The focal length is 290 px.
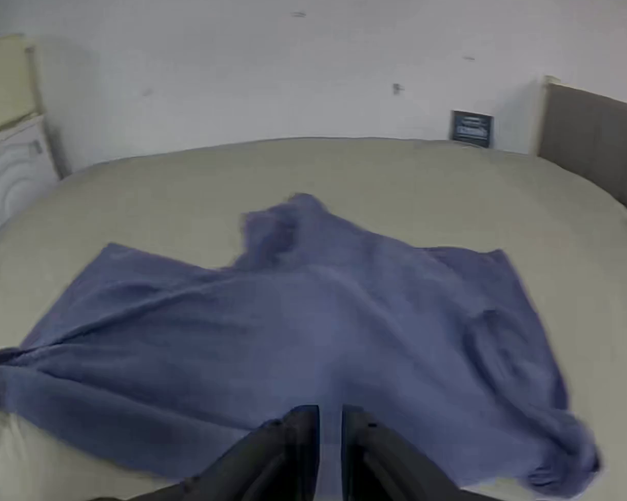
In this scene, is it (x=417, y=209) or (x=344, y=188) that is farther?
(x=344, y=188)

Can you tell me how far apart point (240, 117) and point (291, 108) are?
19.9 centimetres

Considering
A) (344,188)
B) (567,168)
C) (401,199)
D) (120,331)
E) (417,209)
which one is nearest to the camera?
(120,331)

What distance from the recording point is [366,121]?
1.010 metres

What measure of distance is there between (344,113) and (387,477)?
110.4 centimetres

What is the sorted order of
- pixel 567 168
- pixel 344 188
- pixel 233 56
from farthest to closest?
1. pixel 233 56
2. pixel 567 168
3. pixel 344 188

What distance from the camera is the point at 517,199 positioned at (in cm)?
49.5

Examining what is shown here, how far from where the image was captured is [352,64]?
90.2cm

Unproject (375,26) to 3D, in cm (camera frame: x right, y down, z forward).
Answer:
(19.9, -78.5, 81.4)

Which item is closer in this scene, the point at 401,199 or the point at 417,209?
the point at 417,209

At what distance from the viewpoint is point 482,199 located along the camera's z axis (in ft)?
1.617

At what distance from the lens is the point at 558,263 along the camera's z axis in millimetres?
324

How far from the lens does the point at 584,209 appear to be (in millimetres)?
448

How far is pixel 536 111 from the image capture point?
84.9 centimetres

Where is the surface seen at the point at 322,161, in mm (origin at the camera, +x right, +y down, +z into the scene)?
(21, -222, 708)

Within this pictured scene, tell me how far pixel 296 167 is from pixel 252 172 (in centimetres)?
10.5

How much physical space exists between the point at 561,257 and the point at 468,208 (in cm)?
18.3

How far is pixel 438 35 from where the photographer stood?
2.616 ft

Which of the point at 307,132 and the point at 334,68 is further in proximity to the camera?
the point at 307,132

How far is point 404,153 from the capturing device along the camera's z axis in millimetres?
769

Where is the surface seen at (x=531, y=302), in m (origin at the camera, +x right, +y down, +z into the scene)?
(0.253, 0.055, 0.272)

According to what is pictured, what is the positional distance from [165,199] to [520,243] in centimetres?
67.0

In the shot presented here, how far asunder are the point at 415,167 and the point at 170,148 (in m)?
0.990
